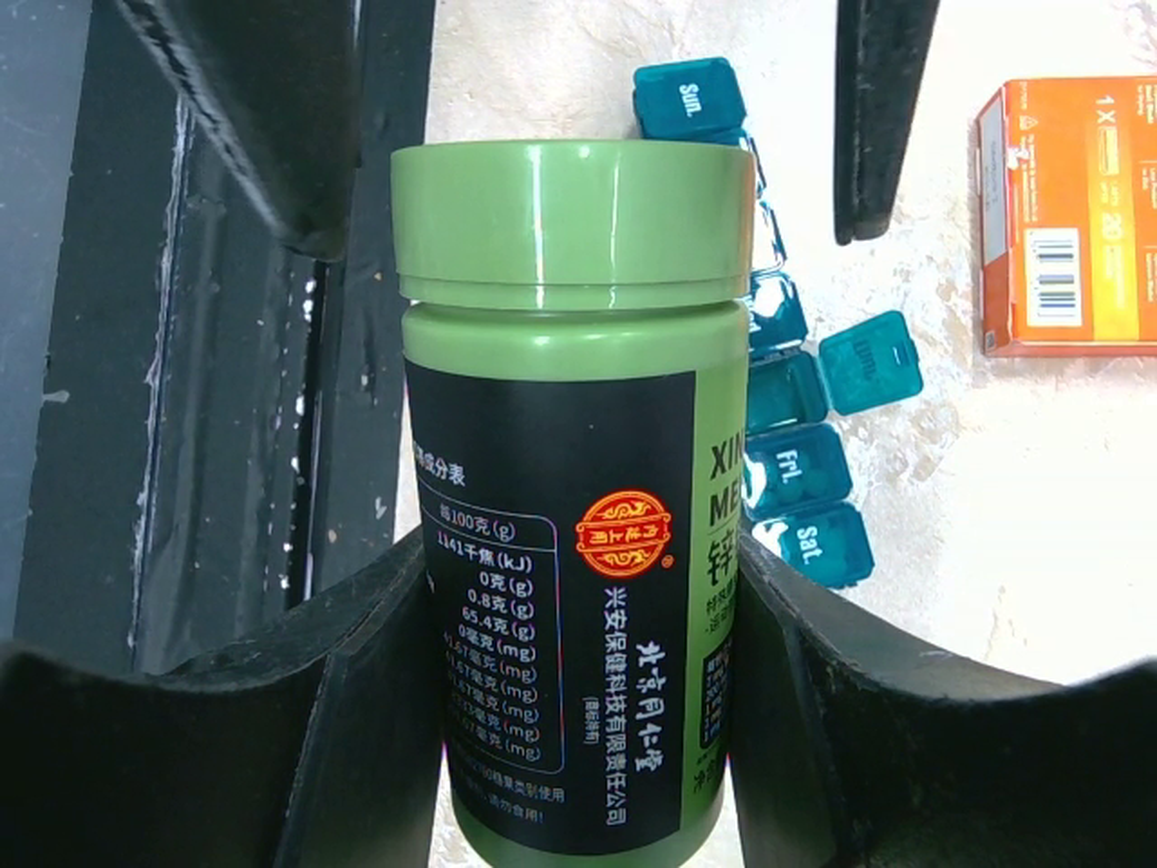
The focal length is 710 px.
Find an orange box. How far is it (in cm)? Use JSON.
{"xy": [1065, 217], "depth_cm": 25.2}
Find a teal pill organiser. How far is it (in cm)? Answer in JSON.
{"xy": [796, 416], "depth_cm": 26.6}
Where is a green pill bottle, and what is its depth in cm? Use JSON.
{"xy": [570, 362], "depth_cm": 8.2}
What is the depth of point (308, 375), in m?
0.292
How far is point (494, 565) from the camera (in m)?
0.093
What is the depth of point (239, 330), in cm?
29.2
